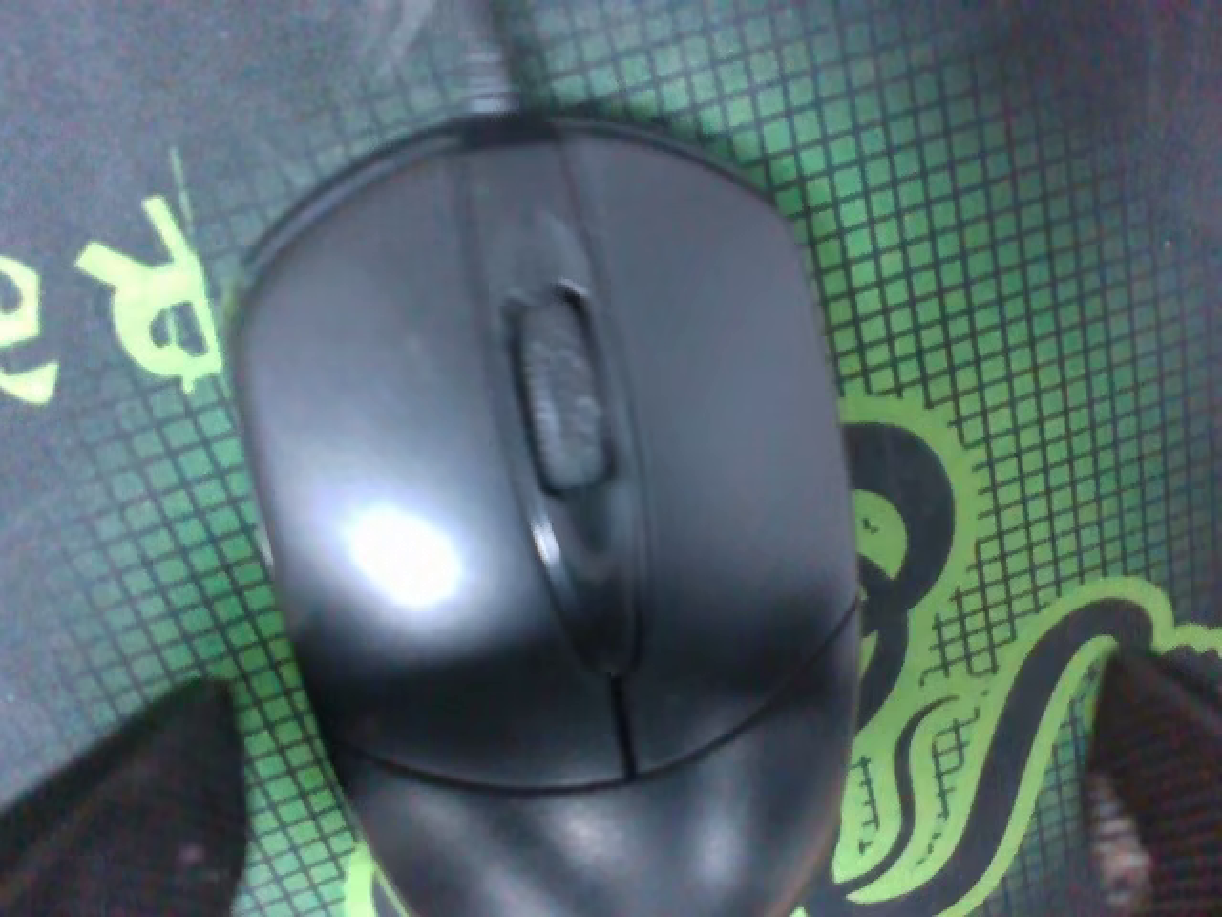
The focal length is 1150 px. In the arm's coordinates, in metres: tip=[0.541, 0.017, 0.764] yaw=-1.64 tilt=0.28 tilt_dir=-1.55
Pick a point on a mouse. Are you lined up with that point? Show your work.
Mouse: at (537, 390)
Going straight down, the gripper lands at: (653, 747)
Error right in the picture ≈ -0.012 m
Error up in the picture ≈ 0.041 m
Picture right, in the arm's axes = (cos(yaw), sin(yaw)) = (cos(-1.64), sin(-1.64)) = (-0.069, -0.998)
Picture up, in the arm's axes = (-sin(yaw), cos(yaw)) = (0.998, -0.069)
Move = error right * picture right + error up * picture up = -0.012 * (-0.069, -0.998) + 0.041 * (0.998, -0.069) = (0.042, 0.009) m
New position = tip + move = (0.541, 0.017) + (0.042, 0.009) = (0.583, 0.026) m
Length of the move = sqrt(0.042^2 + 0.009^2) = 0.043 m
Lined up (within 0.02 m)? 0.043 >= 0.02, so no
